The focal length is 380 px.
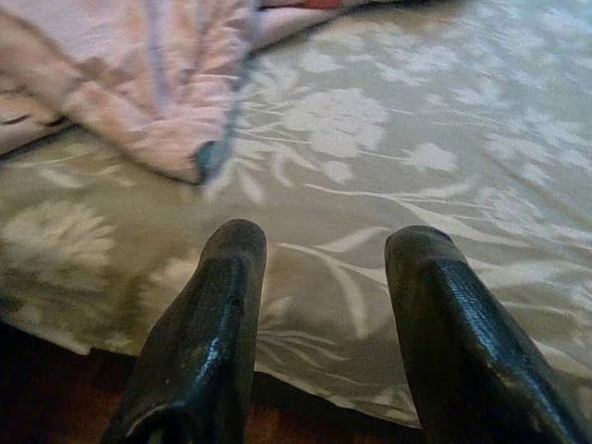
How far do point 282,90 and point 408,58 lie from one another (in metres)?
0.151

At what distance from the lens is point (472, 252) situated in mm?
255

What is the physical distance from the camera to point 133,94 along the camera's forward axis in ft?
0.922

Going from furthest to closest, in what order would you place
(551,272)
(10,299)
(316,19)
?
(316,19) → (10,299) → (551,272)

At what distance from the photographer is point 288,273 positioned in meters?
0.251

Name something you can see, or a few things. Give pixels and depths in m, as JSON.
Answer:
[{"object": "pink cartoon blanket", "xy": [129, 83], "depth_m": 0.283}]

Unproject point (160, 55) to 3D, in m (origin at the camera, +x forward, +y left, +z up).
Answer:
(0.305, 0.112, 0.138)

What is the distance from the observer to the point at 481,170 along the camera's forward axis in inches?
11.77

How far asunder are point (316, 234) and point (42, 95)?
0.228m

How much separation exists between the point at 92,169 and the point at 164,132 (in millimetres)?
61

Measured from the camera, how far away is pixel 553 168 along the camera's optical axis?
0.305m

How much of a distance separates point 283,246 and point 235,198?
5.0cm

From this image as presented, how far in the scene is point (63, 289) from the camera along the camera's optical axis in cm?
28.6

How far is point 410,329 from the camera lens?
0.084 metres

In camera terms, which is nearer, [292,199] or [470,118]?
[292,199]

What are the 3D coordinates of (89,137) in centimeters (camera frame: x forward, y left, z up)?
(28.4, 15.9, 6.5)

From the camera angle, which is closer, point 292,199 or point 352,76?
point 292,199

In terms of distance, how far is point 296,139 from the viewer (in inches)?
12.04
